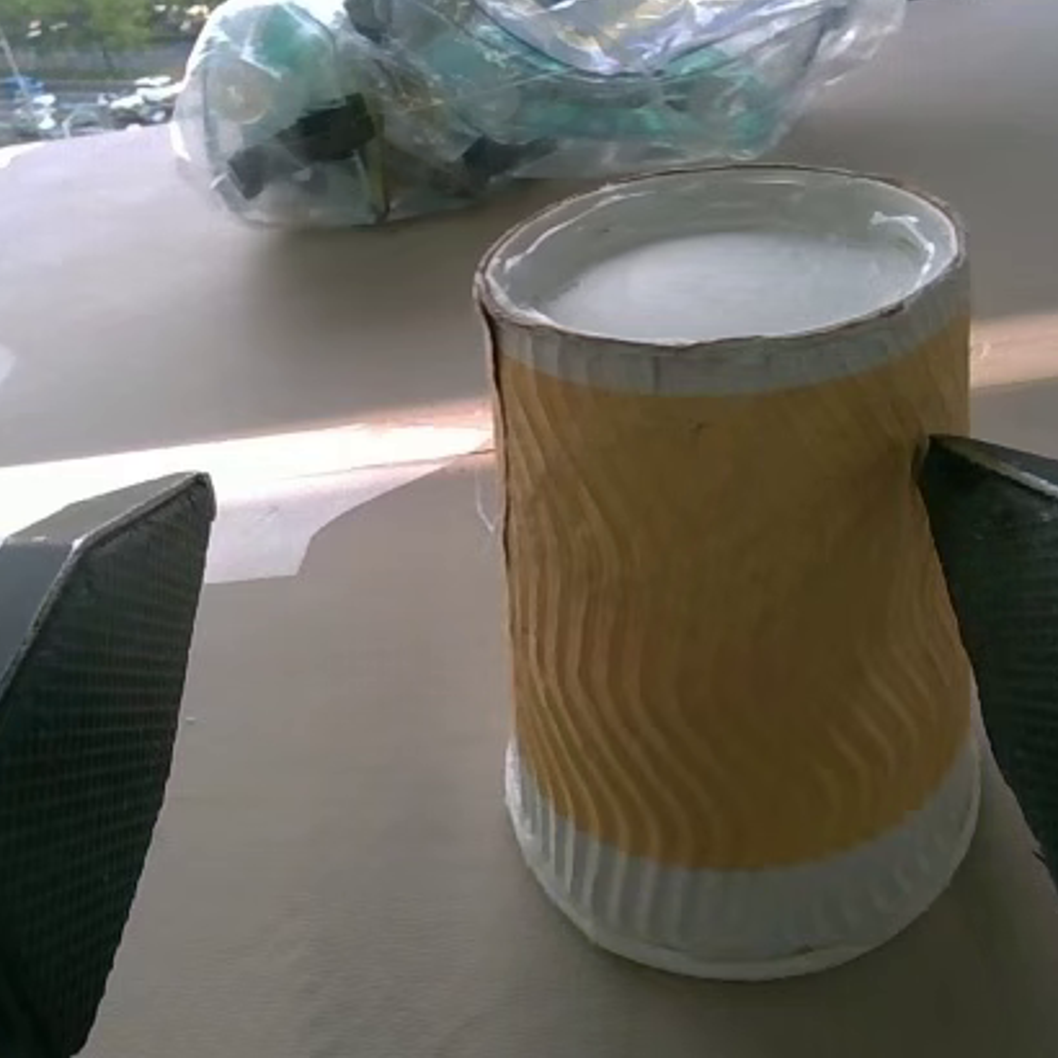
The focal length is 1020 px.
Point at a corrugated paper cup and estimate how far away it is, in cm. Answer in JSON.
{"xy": [728, 347], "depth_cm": 9.9}
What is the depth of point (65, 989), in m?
0.068
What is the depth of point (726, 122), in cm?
37.2
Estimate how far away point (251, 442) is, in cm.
27.7
